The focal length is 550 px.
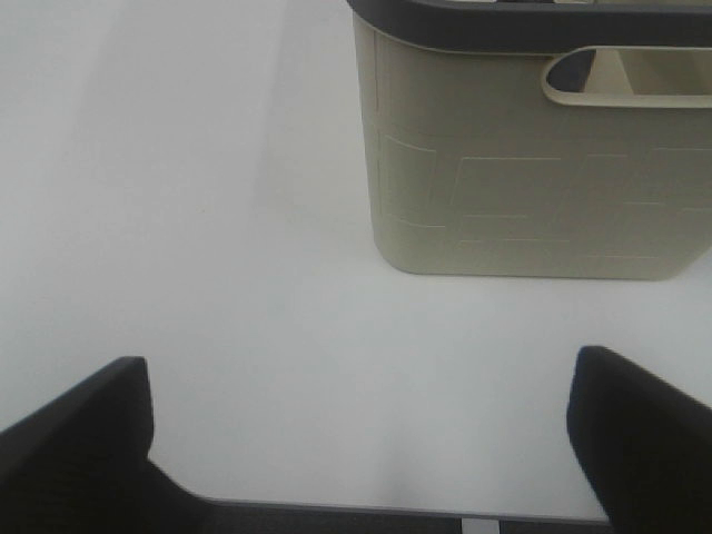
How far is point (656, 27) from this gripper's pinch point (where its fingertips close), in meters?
0.166

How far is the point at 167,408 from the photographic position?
341mm

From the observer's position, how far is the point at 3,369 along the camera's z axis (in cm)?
35.6

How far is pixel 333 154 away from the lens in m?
0.450

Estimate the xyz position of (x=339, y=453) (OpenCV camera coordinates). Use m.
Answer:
(-0.010, 0.119, 0.325)

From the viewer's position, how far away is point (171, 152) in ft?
1.487

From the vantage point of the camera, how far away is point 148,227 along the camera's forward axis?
1.358ft

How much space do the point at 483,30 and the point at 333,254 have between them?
222 mm

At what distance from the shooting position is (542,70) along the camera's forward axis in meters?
0.218

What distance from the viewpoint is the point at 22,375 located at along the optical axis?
1.162ft

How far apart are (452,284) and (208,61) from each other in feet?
1.012

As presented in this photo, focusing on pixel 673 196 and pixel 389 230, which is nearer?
pixel 673 196

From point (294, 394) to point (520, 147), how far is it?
0.197m

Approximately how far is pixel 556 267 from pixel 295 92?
0.876ft

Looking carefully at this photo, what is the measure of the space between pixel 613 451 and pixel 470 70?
15.9 centimetres

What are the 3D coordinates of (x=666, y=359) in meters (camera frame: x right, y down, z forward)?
(0.194, 0.070, 0.352)

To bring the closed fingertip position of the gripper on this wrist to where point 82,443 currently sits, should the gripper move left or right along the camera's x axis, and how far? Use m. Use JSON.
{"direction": "left", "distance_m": 0.045}

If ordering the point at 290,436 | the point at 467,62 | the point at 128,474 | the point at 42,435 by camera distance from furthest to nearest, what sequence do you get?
the point at 290,436 > the point at 467,62 > the point at 128,474 > the point at 42,435

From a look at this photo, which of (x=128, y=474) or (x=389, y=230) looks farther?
(x=389, y=230)

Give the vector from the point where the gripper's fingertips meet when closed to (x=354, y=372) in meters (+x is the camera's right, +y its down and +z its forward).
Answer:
(-0.001, 0.047, 0.231)

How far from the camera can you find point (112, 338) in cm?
36.6

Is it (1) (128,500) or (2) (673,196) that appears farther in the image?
(2) (673,196)

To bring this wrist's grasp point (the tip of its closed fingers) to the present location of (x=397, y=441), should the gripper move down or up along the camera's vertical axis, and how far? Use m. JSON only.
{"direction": "down", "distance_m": 0.082}

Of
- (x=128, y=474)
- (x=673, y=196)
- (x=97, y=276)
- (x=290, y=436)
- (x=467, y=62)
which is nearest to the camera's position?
(x=128, y=474)

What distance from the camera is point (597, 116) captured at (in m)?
0.239

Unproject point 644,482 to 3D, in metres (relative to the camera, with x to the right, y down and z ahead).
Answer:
(0.048, 0.039, 0.095)

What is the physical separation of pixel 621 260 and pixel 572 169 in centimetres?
11.1
